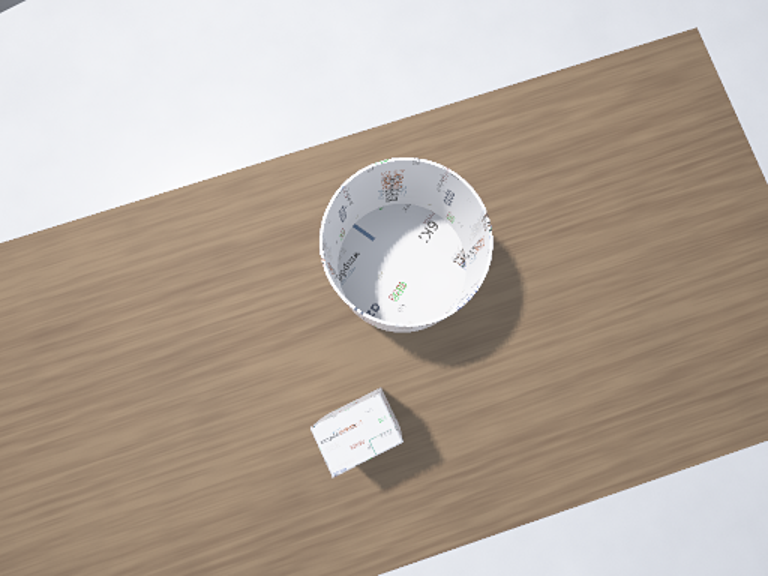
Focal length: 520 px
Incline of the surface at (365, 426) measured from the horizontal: 0 degrees
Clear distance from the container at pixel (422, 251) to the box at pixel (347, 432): 0.037 metres
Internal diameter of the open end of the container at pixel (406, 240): 0.093 metres
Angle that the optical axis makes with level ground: 82 degrees
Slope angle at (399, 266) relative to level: 0 degrees
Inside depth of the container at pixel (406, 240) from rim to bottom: 0.077 metres
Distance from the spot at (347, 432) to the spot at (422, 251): 0.142 metres
